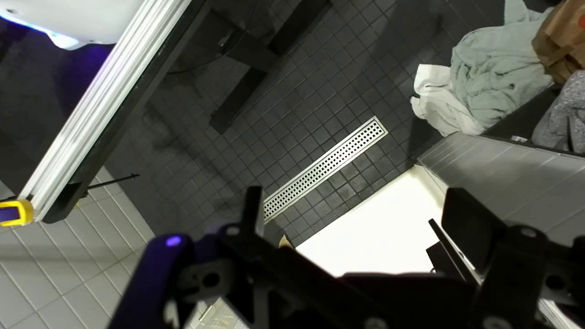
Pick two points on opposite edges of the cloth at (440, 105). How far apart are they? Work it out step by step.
Real size: about 23.4 cm
Opposite edges: (418, 66), (455, 131)
Size in pixels = sqrt((455 - 418)^2 + (131 - 66)^2) = 75 px
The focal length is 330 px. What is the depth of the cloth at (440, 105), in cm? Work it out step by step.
Distance = focal length * real size / size in pixels = 330 * 23.4 / 75 = 103.0 cm
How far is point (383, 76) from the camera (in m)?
1.098
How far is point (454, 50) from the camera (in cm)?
102.4
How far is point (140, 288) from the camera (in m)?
0.087
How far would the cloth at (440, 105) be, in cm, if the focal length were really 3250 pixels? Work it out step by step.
Distance = focal length * real size / size in pixels = 3250 * 23.4 / 75 = 1014.0 cm
